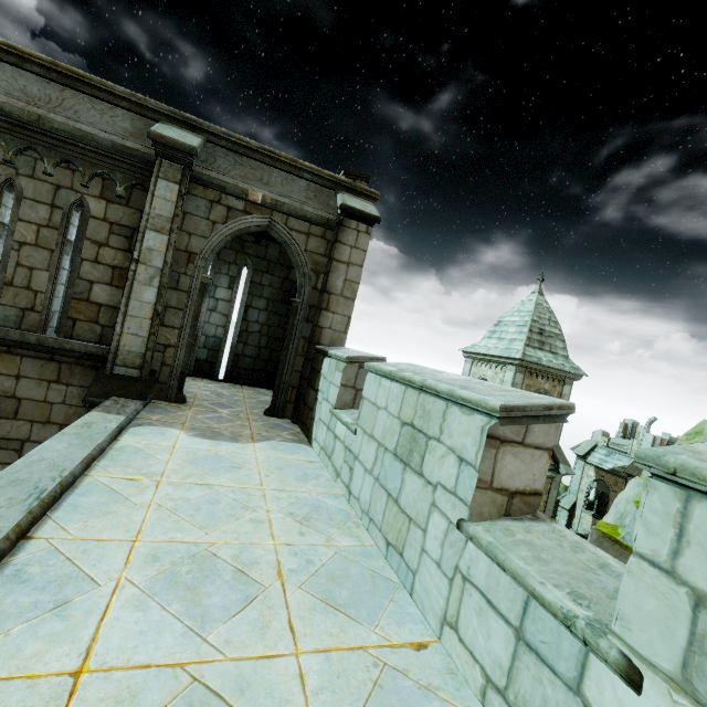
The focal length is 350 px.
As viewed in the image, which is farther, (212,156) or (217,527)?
(212,156)

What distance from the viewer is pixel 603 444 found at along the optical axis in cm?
2995

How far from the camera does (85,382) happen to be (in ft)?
21.1

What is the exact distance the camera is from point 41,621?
74.5 inches

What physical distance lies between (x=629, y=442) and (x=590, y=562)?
3415 centimetres

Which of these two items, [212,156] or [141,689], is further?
[212,156]

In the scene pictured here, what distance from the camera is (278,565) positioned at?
2.79 m

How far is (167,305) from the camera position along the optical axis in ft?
21.7

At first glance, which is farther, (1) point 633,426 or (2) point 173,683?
(1) point 633,426

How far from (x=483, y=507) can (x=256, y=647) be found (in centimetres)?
161

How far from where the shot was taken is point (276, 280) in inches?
410

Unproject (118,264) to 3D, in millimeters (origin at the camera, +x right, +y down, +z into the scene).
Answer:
(-4309, -1632, 6488)

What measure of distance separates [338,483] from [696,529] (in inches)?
147

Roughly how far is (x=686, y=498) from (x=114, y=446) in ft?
16.7

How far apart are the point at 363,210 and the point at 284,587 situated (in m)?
6.52

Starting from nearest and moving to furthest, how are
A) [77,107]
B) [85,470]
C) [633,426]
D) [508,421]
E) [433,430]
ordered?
[508,421] → [433,430] → [85,470] → [77,107] → [633,426]

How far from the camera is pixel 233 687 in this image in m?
1.78

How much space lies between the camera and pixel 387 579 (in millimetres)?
2924

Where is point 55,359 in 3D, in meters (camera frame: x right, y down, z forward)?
(-5.27, 0.11, 6.26)

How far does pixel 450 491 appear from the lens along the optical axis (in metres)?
2.60

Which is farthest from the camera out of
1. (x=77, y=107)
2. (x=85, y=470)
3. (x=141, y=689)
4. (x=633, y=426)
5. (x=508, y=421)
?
(x=633, y=426)

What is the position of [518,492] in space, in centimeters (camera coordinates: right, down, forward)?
(116, 98, 249)

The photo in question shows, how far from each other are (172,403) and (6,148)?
4942mm
